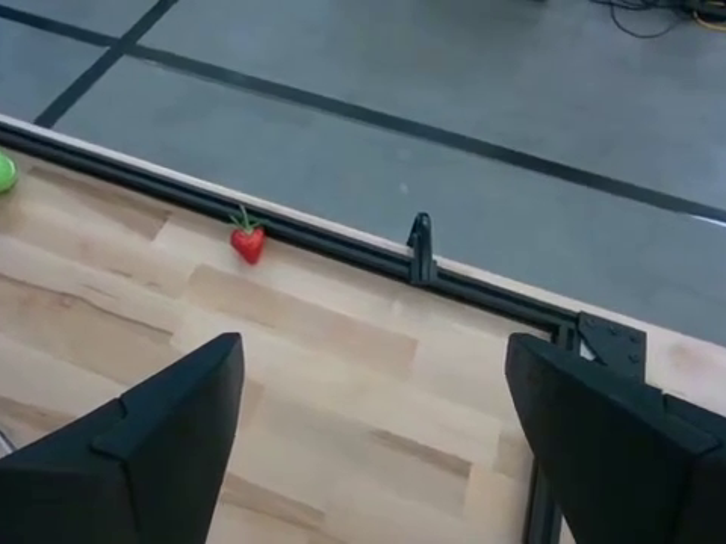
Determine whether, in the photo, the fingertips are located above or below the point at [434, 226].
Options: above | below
below

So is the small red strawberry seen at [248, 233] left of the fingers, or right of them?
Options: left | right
left

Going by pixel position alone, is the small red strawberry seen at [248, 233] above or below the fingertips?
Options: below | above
above

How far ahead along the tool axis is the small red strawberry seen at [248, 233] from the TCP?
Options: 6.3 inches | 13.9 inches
13.9 inches

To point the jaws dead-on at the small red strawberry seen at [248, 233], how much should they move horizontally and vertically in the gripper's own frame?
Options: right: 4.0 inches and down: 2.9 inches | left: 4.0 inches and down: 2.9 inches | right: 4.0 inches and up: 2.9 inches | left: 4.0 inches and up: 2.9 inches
left: 4.0 inches and down: 2.9 inches

